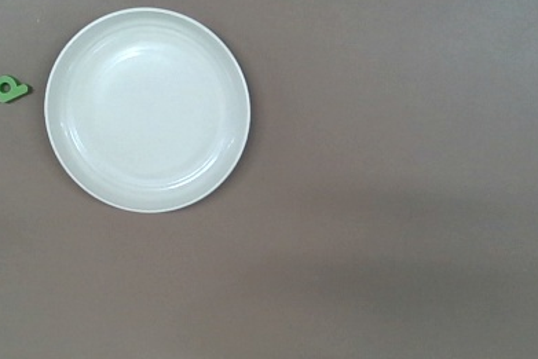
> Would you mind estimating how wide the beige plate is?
20.1 centimetres.
